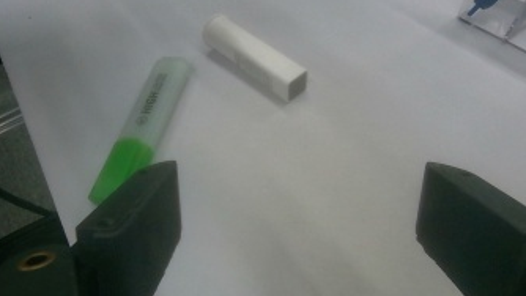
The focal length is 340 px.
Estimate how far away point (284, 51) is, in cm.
26.6
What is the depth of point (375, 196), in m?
0.19
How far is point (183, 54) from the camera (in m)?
0.27
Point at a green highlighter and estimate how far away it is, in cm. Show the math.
Pixel: (131, 153)
Edges: (124, 124), (158, 141)
Apparent size = sqrt((158 - 124)**2 + (141 - 124)**2) = 38 px
Actual size ~ 2.4 cm
Distance from the camera = focal length * actual size / apparent size = 340 * 2.4 / 38 = 21.5 cm
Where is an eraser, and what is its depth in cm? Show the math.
Pixel: (259, 60)
Edges: (245, 71), (264, 43)
Apparent size = sqrt((264 - 245)**2 + (71 - 43)**2) = 34 px
Actual size ~ 2.4 cm
Distance from the camera = focal length * actual size / apparent size = 340 * 2.4 / 34 = 24.0 cm
